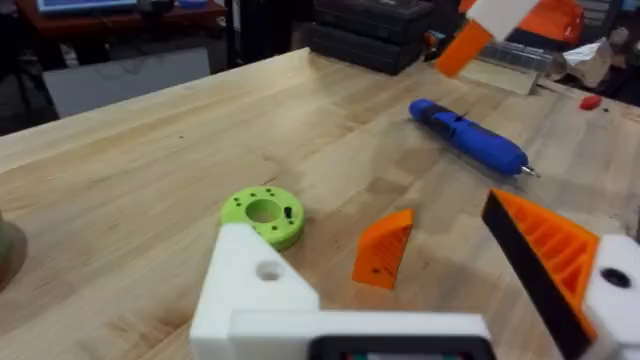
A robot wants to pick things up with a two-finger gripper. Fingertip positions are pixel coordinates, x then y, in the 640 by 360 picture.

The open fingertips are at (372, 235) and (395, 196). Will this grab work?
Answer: No

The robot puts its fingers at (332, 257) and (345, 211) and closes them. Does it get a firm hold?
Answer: No

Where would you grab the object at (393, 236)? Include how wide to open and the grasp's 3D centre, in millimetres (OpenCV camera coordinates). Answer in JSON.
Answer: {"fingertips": [[352, 247], [413, 224]], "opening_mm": 67, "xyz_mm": [59, 45, 318]}

